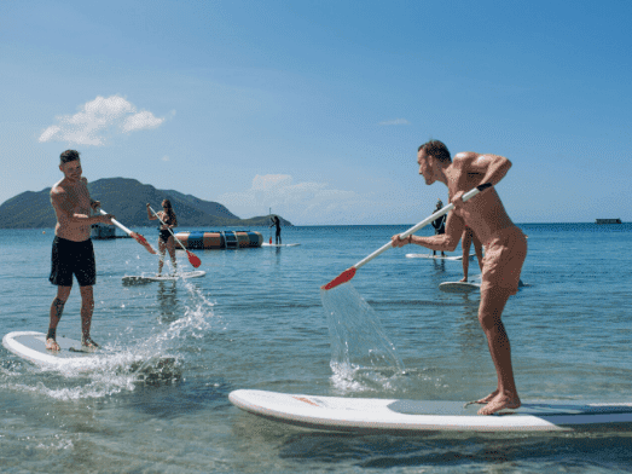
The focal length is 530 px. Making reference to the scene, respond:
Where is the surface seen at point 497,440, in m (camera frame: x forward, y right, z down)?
(3.99, 1.39, 1.55)

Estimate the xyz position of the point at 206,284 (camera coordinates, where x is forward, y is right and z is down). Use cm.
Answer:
(1574, -324, 141)

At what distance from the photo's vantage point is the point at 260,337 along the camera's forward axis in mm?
8006

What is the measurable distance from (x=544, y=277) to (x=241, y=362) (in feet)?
44.2

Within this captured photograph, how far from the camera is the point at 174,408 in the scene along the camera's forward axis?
16.2 feet

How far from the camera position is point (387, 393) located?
5.37 meters

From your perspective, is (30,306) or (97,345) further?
(30,306)

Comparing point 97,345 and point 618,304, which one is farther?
point 618,304

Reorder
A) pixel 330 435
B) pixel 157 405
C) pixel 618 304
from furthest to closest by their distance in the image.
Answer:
1. pixel 618 304
2. pixel 157 405
3. pixel 330 435

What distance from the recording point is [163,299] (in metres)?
12.5

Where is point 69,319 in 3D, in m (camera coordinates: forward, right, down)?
(9.99, -4.57, 1.54)

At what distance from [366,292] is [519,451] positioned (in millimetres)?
10122

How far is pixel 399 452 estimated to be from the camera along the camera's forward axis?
151 inches

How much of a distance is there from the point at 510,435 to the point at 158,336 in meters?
5.77

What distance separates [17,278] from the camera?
743 inches

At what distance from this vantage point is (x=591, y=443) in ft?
12.9

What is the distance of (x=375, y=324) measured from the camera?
25.0ft

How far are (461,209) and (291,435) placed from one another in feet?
7.57

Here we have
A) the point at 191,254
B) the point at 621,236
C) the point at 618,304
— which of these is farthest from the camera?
the point at 621,236

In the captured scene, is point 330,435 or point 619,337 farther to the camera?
point 619,337

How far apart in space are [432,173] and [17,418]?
13.7ft

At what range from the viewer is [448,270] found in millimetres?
19479

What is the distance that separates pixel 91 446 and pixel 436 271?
53.3 ft
